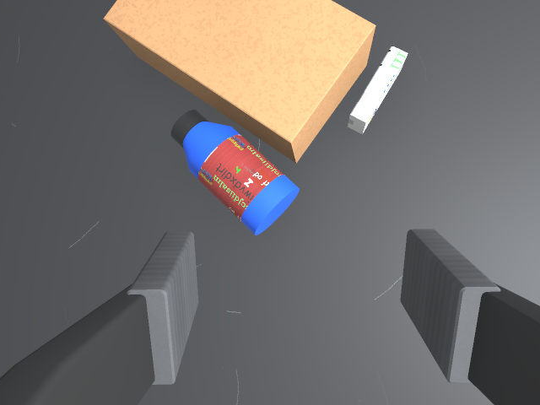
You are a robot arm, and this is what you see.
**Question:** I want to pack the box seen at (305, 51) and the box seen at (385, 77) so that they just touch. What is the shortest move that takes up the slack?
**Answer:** roughly 1.3 cm

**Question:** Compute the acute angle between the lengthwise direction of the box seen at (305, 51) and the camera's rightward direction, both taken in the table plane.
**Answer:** roughly 36 degrees

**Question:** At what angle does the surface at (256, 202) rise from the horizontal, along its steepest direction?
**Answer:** roughly 12 degrees

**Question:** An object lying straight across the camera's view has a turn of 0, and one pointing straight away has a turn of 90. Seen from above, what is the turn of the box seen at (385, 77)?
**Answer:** roughly 58 degrees

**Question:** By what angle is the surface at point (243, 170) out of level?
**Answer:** roughly 12 degrees

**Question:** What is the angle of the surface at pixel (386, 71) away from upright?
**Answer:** roughly 90 degrees

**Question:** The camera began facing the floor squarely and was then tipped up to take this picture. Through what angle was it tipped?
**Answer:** roughly 11 degrees

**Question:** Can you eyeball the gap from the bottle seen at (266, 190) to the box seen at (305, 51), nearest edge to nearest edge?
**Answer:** roughly 0.8 cm

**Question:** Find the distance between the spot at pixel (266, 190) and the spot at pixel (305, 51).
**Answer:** roughly 10.1 cm

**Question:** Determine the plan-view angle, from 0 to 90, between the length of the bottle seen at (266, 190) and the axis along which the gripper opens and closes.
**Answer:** roughly 45 degrees

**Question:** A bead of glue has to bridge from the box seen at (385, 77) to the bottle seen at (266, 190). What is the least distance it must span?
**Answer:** roughly 6.6 cm

